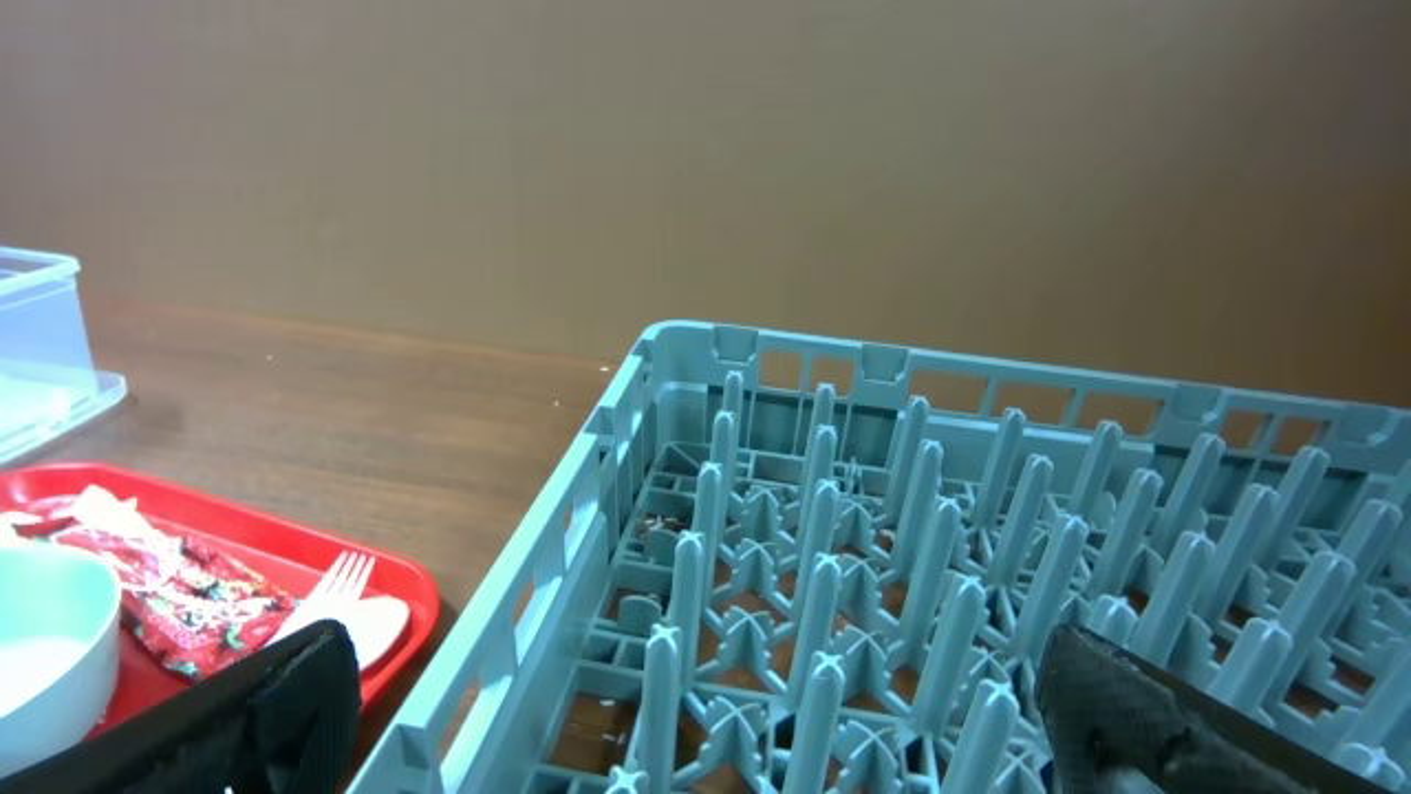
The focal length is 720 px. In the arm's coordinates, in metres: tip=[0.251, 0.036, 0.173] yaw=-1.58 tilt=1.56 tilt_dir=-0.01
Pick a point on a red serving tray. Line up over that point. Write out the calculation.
Red serving tray: pixel (287, 550)
Going straight down, the gripper lands: below the image
Gap right in the image ≈ -0.207 m
Gap up in the image ≈ 0.232 m
Image right, in the arm's axes = (cos(yaw), sin(yaw)) = (cos(-1.58), sin(-1.58)) = (-0.009, -1.000)
Image up, in the arm's axes = (-sin(yaw), cos(yaw)) = (1.000, -0.009)
Move = gap right × image right + gap up × image up = -0.207 × (-0.009, -1.000) + 0.232 × (1.000, -0.009) = (0.234, 0.205) m
New position = tip + move = (0.251, 0.036) + (0.234, 0.205) = (0.485, 0.241) m
Length of the move = √(0.234² + 0.205²) = 0.311 m
Lined up before the move (within 0.02 m)? 0.311 ≥ 0.02, so no
